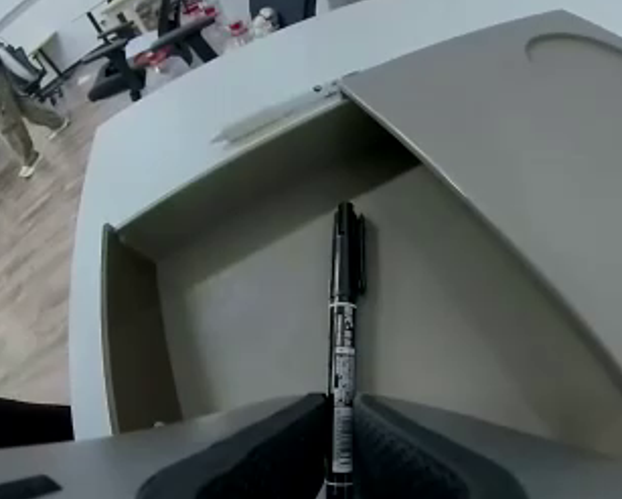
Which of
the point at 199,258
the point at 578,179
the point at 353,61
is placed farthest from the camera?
the point at 353,61

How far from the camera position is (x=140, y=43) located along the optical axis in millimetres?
1461

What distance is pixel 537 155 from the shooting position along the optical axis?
88mm

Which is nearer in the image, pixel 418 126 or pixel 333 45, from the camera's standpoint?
pixel 418 126

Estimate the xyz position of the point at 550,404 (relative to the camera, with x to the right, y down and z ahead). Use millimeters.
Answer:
(91, 61, 89)

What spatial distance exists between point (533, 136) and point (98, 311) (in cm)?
24.6

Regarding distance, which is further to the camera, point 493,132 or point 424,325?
point 424,325

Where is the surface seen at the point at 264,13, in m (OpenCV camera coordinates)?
(-0.148, -0.682, 0.753)

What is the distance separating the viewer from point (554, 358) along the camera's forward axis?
9.7cm

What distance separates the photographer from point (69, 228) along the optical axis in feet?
5.04

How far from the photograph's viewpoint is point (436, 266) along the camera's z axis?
130mm

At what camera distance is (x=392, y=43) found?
0.24m

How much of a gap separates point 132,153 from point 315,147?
0.645 ft

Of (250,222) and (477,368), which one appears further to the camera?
(250,222)

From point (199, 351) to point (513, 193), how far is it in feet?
0.48

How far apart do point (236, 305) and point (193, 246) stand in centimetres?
5.0

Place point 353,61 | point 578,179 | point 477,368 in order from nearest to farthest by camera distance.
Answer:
1. point 578,179
2. point 477,368
3. point 353,61

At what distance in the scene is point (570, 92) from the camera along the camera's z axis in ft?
0.33

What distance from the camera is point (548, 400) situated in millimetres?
90

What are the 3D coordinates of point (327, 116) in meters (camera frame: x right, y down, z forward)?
(0.007, -0.067, 0.146)

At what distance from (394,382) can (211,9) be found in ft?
6.81

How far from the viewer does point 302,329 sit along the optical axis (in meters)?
0.13

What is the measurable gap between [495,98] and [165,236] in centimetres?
17.7
